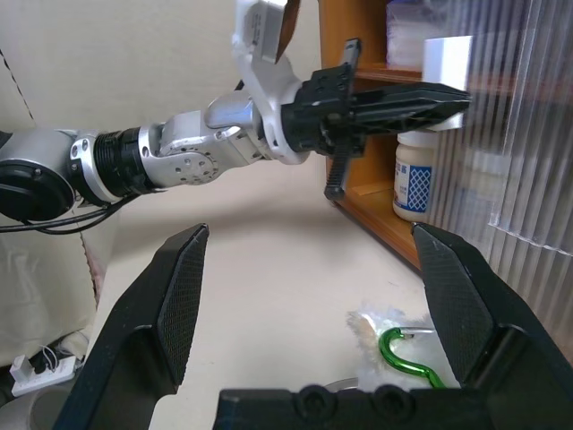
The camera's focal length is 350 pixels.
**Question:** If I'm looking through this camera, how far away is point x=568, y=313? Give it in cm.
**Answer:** 18.2 centimeters

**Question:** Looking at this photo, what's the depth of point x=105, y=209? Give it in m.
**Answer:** 0.331 meters

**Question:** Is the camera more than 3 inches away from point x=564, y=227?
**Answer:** yes

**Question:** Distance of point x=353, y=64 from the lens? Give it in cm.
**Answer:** 23.8 centimeters

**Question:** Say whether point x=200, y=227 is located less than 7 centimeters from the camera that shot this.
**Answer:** no

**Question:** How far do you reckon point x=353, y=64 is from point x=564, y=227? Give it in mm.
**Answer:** 156 millimeters

